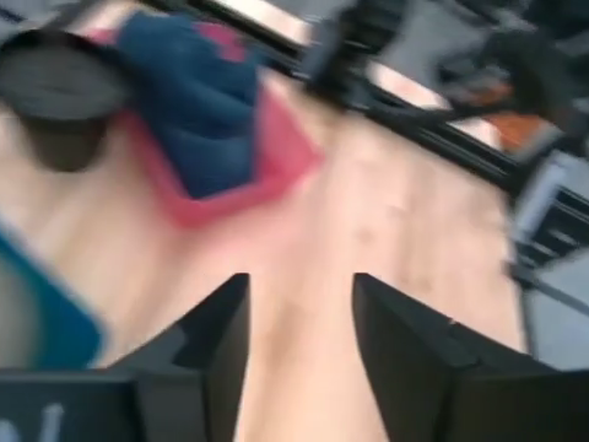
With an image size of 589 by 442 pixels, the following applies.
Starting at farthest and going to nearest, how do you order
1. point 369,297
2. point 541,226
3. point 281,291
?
1. point 541,226
2. point 281,291
3. point 369,297

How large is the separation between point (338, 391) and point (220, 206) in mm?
224

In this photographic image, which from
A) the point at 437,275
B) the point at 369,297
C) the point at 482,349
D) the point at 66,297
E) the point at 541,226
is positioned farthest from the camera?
the point at 541,226

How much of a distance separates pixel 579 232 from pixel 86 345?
0.837m

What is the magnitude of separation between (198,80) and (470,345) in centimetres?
38.7

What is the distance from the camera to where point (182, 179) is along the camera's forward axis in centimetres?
43.3

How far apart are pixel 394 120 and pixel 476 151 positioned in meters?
0.173

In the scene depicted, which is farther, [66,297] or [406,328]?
[66,297]

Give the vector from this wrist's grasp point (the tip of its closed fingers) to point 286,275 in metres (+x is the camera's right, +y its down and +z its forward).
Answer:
(-0.012, 0.042, 0.342)

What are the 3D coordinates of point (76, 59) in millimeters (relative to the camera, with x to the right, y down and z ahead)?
(-217, -161, 379)

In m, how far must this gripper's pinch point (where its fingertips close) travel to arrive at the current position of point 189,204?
0.286

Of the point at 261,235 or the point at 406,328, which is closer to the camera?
the point at 406,328

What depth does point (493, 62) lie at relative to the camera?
11.24 inches

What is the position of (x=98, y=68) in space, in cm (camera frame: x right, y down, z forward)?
(-19.7, -15.4, 38.5)

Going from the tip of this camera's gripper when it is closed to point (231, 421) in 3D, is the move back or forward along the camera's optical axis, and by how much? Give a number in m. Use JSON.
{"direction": "back", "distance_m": 0.032}

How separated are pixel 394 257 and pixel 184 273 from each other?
0.280 meters

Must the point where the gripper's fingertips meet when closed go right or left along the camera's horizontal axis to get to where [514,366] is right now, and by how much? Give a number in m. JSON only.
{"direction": "right", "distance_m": 0.031}

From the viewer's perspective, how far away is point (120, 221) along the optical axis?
0.402 m

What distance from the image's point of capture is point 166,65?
1.227 feet

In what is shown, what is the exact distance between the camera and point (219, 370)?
6.6 cm

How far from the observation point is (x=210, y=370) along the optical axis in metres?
0.060

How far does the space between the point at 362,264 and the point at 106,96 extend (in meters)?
0.346

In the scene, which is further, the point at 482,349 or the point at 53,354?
the point at 53,354

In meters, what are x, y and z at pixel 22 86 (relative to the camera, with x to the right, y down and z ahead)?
(-0.243, -0.120, 0.337)

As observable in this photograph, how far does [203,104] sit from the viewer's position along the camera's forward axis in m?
0.397

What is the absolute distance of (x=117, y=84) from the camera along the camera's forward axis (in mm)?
384

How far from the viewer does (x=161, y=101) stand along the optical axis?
397 millimetres
